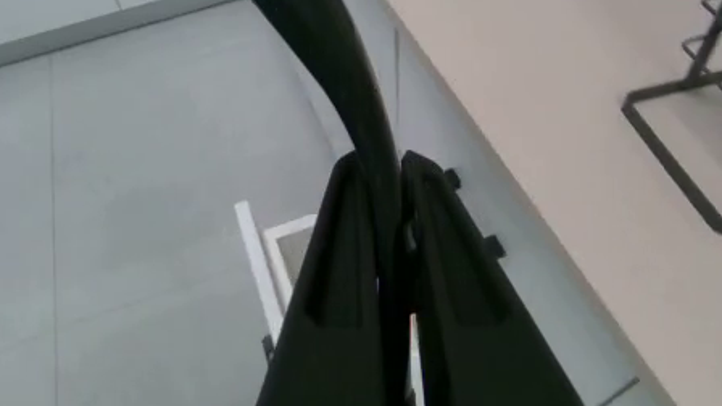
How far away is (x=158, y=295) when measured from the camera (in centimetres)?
118.3

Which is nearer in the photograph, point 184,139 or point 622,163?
point 622,163

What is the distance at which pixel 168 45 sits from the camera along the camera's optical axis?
1633 mm

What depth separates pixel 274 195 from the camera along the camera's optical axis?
4.198 ft

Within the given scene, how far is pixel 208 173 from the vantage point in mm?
1342

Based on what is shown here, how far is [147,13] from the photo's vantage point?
165.1cm

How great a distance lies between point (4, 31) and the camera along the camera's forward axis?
5.109 ft

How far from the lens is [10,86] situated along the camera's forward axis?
1.633m

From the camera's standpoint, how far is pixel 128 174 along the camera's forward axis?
1.374 meters

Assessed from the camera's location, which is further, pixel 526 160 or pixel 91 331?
pixel 91 331

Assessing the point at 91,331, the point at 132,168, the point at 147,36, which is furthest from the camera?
the point at 147,36

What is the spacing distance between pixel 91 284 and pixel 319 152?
630mm

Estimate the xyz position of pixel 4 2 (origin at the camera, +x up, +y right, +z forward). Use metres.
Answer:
(0.596, -1.062, 1.491)

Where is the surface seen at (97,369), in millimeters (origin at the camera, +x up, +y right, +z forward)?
(-357, -565, 1113)

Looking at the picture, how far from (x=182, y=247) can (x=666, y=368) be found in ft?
3.684

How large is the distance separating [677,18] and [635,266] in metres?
0.257

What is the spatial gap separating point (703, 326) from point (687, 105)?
6.71 inches

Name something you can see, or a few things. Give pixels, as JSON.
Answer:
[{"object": "spoon", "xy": [307, 13]}]
